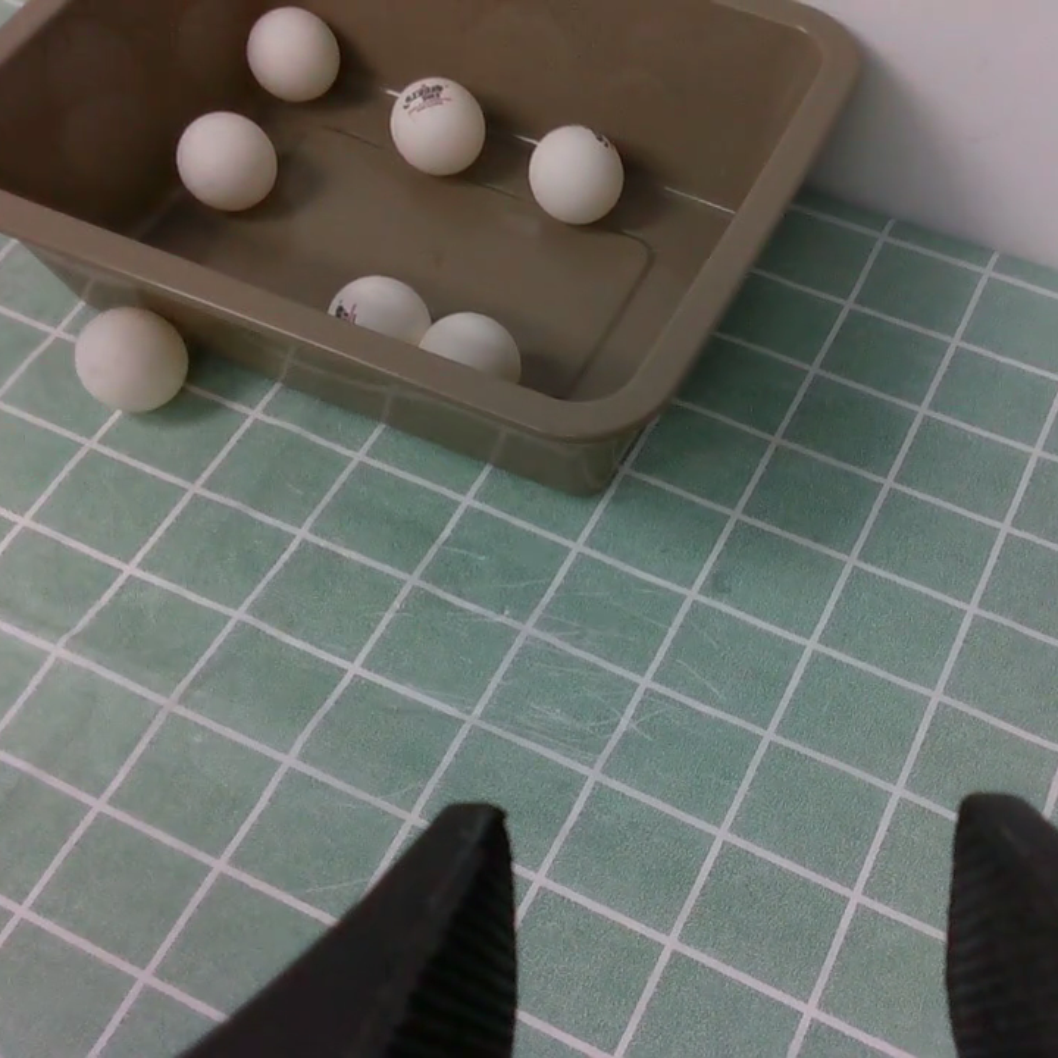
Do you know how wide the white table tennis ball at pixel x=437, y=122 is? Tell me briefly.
I'd estimate 4.1 centimetres.
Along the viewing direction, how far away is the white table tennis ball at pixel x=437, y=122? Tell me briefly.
I'd estimate 58.5 centimetres.
